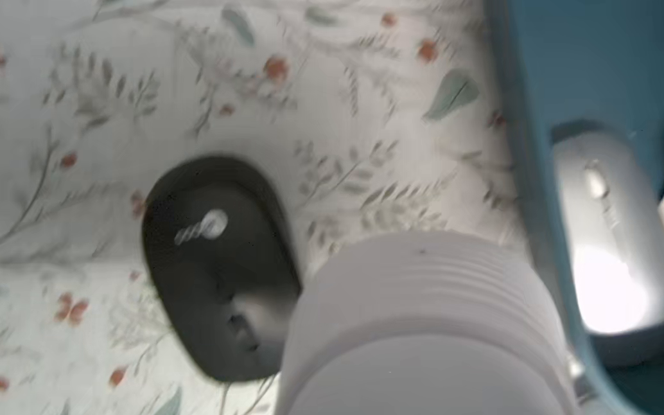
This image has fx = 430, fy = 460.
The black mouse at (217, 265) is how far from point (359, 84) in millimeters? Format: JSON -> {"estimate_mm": 106}
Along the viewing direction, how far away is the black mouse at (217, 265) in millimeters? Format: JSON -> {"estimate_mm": 193}
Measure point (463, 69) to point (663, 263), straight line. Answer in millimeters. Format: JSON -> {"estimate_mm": 135}
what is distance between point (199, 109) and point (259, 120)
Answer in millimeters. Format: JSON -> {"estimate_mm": 29}
